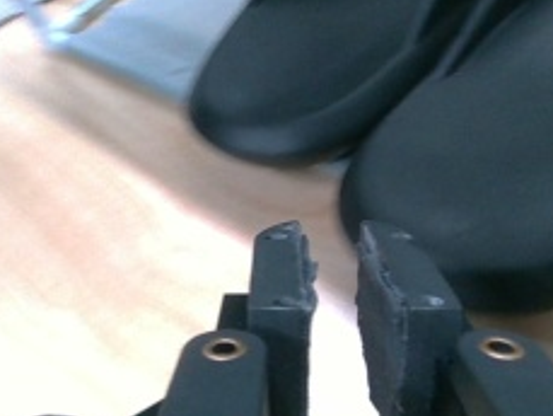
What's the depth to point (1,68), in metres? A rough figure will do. 0.34 metres
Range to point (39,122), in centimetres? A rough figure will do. 29 centimetres
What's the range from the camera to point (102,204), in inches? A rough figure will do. 9 inches
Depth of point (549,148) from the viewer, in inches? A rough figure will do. 6 inches
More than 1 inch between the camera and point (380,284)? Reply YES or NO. YES
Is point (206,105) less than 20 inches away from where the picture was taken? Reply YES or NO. YES
